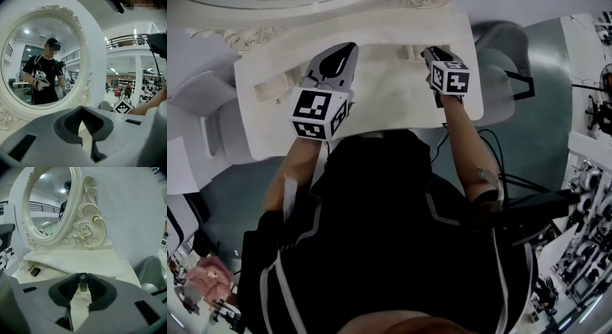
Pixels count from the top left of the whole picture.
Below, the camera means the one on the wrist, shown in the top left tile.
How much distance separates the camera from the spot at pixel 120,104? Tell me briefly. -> 18.8 centimetres, roughly.
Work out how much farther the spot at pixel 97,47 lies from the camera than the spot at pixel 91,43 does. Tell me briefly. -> Roughly 9.0 centimetres.
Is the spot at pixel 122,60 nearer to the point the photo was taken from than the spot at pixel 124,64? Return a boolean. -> True
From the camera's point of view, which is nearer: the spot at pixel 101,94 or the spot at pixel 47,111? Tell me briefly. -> The spot at pixel 47,111.
